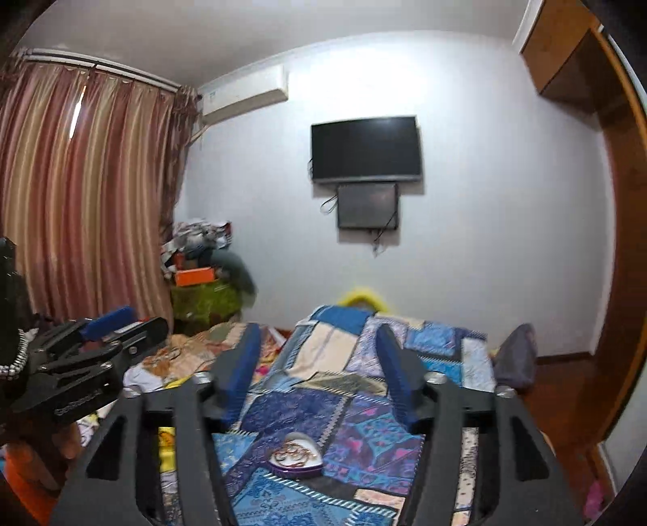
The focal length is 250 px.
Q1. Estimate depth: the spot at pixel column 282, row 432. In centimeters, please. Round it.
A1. 43

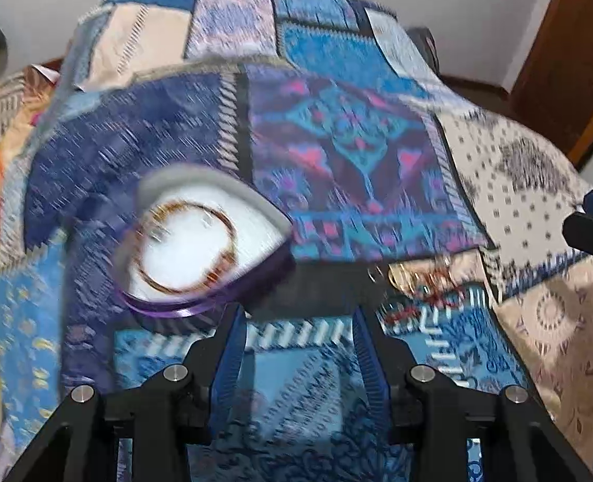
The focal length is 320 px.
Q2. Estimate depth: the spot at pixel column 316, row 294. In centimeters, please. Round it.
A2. 19

